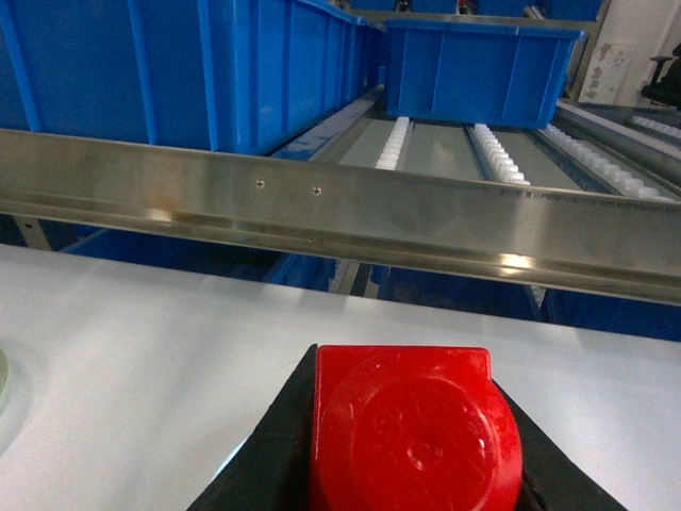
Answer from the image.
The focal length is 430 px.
distance from the red block at (410, 426) to the spot at pixel (117, 383) (millimeters) = 423
depth reading for the red block at (410, 426) (millimeters) = 63
the spot at pixel (21, 318) depth estimate (millimeters) = 465
larger camera distance the spot at pixel (106, 359) or the spot at pixel (347, 109) = spot at pixel (347, 109)
camera depth of the spot at pixel (20, 163) (millimeters) = 444
camera range to the spot at pixel (117, 383) (millimeters) = 406
the spot at pixel (620, 297) distance from lens (millimeters) = 401
